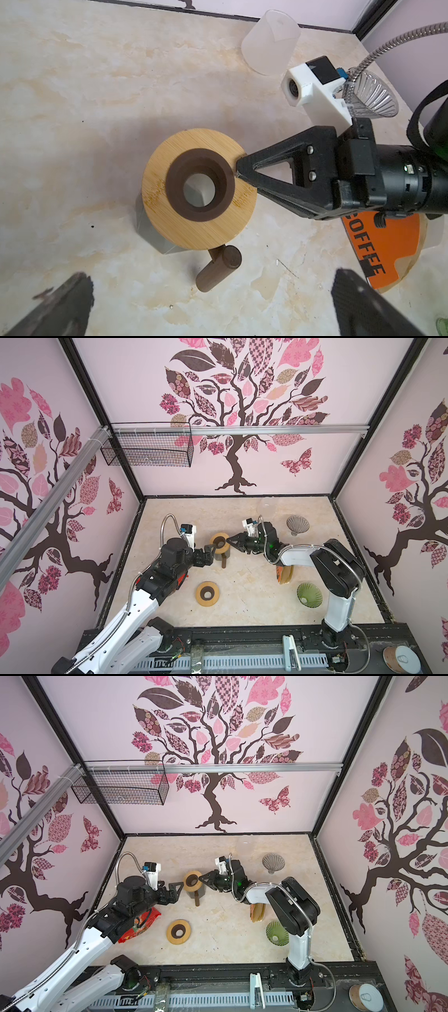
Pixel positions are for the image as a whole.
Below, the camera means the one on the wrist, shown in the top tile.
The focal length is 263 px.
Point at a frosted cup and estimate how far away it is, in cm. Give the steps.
Location: (270, 40)
Edges: (252, 28), (290, 58)
Apparent size = sqrt((290 - 252)**2 + (58 - 28)**2) = 48 px
True size ~ 9.0 cm
Depth = focal length * true size / apparent size = 263 * 9.0 / 48 = 49.3 cm
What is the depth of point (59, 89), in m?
0.36
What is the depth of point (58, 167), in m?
0.31
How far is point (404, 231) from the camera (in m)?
0.33
